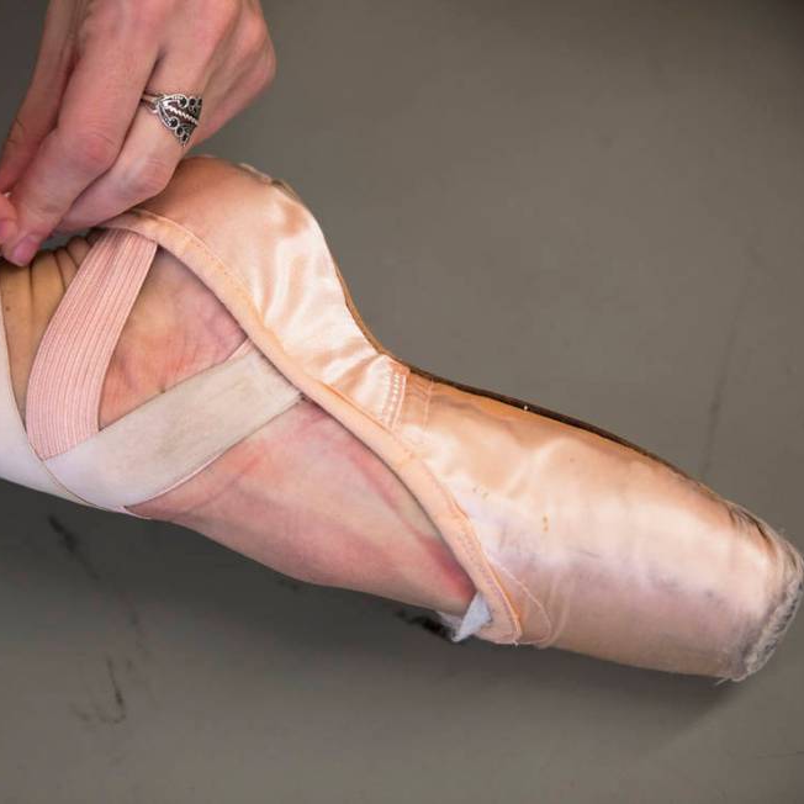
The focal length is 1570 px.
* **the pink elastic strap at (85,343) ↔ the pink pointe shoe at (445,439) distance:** 11.2 centimeters
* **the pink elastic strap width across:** 2.0 centimeters
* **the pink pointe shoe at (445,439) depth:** 47.2 centimeters
